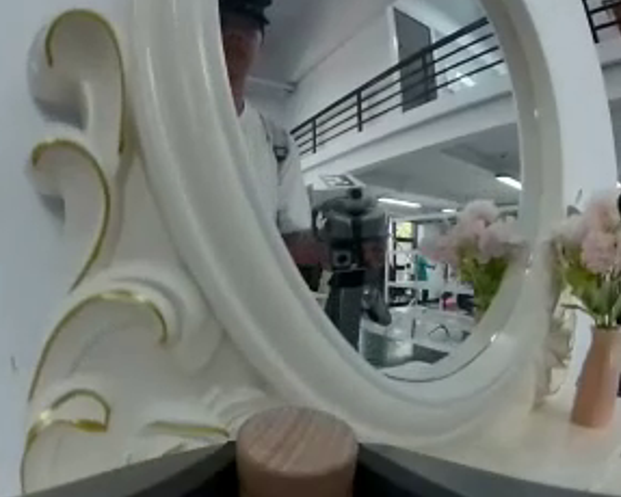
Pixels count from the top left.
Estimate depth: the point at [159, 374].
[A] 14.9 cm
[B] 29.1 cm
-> [A] 14.9 cm
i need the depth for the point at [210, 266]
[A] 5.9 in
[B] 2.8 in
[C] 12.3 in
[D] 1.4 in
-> [A] 5.9 in
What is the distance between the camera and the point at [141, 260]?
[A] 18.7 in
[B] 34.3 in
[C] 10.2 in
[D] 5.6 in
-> [D] 5.6 in
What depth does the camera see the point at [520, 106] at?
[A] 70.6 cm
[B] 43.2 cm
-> [B] 43.2 cm
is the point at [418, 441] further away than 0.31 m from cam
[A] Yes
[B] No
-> [B] No
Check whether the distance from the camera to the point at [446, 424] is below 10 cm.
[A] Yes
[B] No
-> [B] No
